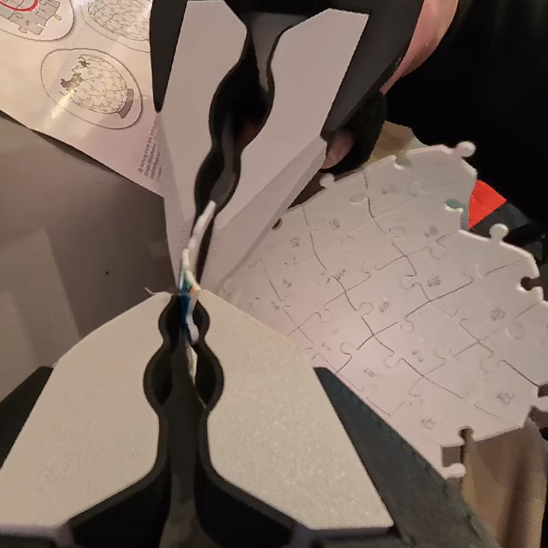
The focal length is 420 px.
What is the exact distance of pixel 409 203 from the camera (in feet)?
0.607

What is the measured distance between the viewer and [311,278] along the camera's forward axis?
18.3 centimetres

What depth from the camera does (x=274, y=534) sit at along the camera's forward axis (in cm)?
6.1

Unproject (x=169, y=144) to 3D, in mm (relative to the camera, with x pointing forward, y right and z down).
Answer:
(150, -38, -44)

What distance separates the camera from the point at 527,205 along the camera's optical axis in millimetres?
343

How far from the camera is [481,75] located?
26.9 centimetres

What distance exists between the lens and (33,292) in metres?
0.142

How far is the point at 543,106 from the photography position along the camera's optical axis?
286 millimetres

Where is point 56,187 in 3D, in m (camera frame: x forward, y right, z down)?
(0.170, -0.093, -0.037)

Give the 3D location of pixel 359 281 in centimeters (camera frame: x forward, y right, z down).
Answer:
(18.6, 3.2, 0.5)

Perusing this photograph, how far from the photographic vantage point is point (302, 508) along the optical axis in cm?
6.3

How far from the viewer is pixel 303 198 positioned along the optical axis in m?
0.250
